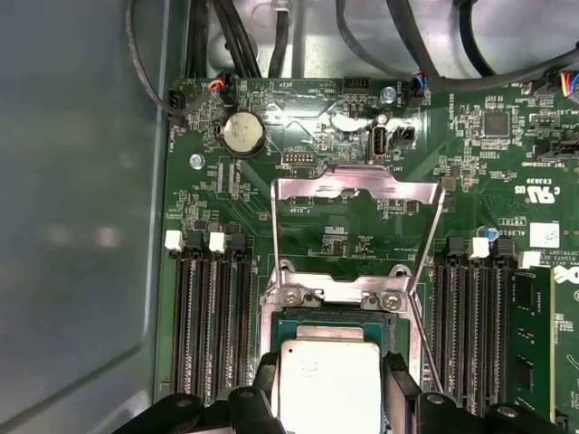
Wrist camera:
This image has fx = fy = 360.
So how much further back is the spot at (143, 43) than the grey case wall at (73, 227), then (mm)?
~40 millimeters.
Depth to the coin battery at (242, 133), please. Answer in mm.
~174 millimeters.
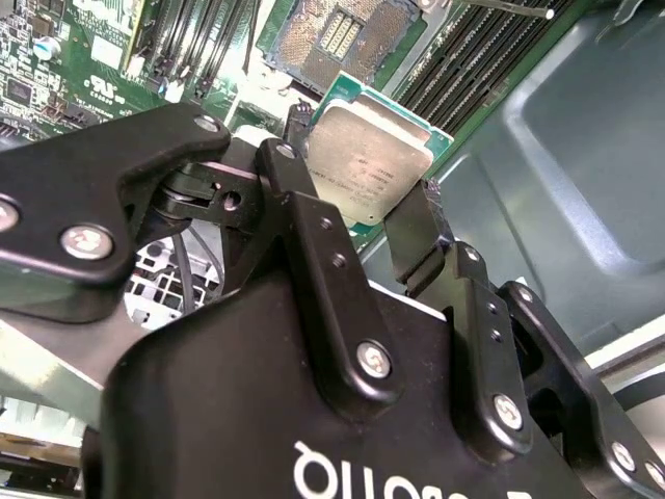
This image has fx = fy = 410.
So how much further back is the spot at (451, 18) than the spot at (479, 402), then (mm)?
~117 millimeters.
Depth to the cpu at (369, 165), please. Answer in mm.
~149 millimeters.
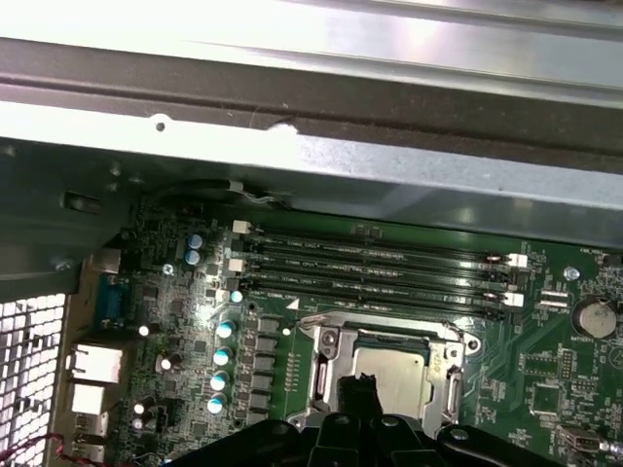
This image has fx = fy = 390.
So how much further back is the cpu cover at (450, 359) than the spot at (22, 117), then (mm)?
~138 millimeters.
Depth to the spot at (478, 166), please. Answer in mm.
~71 millimeters.
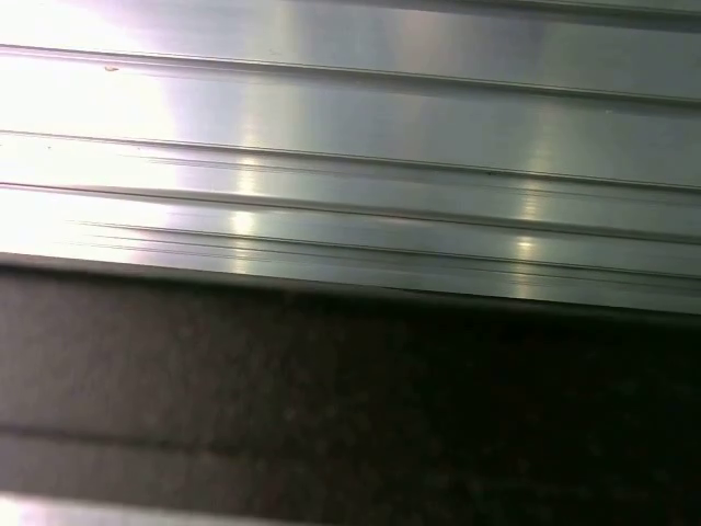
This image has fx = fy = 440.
Depth to the ribbed aluminium table at (351, 132), please. Answer in mm.
~195 millimeters.
